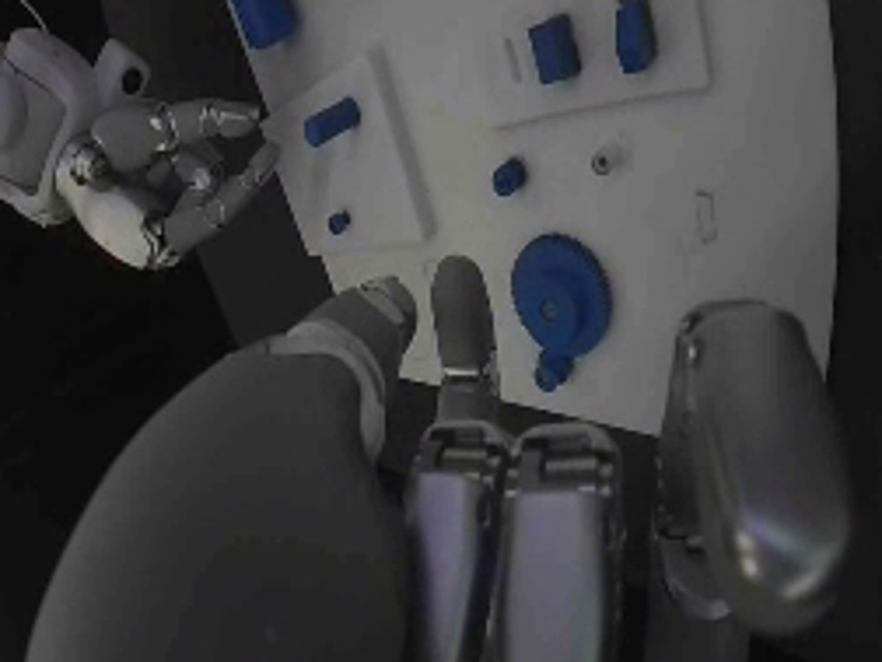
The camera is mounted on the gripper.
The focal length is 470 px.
What does the knob measure across? Tell me briefly.
Answer: About 5.3cm across.
how far away is the knob from the camera in this shot
Tell me briefly.
Answer: Roughly 24.4cm.
